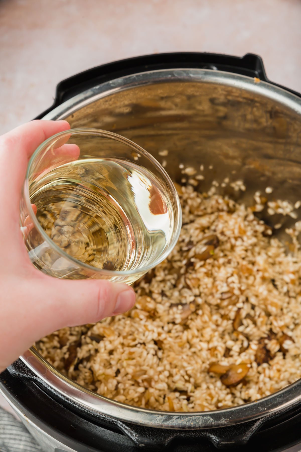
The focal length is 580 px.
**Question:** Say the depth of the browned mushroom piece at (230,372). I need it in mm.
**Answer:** It's 383 mm away.

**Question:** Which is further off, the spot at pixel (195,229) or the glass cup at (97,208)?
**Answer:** The spot at pixel (195,229) is the farther one.

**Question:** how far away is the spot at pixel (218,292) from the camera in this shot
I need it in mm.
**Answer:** It's 411 mm away.

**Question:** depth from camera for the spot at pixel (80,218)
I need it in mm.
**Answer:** Its depth is about 291 mm.

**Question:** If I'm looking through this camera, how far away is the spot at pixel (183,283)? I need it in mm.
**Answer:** Its depth is about 424 mm.

